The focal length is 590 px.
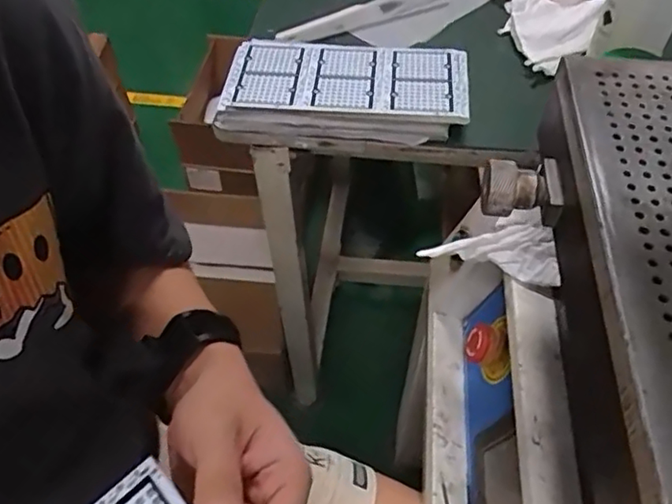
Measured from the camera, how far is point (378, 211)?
1.556 meters

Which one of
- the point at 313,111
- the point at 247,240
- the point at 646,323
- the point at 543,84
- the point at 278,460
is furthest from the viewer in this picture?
the point at 247,240

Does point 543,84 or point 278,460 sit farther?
point 543,84

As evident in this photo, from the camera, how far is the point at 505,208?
362 mm

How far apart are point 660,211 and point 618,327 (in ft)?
0.255

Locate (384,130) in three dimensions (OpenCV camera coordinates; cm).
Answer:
(5.0, -12.6, 61.5)

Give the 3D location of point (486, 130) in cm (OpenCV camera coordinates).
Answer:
(19.8, -16.0, 78.4)

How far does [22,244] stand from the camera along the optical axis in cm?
28.0

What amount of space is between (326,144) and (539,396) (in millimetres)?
344

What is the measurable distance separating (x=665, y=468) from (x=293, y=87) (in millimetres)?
510

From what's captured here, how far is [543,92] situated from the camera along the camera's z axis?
0.661 meters

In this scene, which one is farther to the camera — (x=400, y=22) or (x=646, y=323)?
(x=400, y=22)

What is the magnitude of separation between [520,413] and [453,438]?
146 millimetres

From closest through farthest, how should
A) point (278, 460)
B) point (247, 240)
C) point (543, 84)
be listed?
point (278, 460) < point (543, 84) < point (247, 240)

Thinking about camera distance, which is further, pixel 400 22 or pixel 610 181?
pixel 400 22

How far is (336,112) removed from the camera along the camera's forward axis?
603 millimetres

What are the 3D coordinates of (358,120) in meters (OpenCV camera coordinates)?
(0.023, -0.134, 0.607)

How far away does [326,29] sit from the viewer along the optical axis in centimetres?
76.4

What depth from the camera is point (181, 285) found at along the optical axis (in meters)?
0.424

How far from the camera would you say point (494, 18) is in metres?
0.775

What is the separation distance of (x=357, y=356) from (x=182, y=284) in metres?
1.052

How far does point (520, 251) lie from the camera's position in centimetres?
51.0
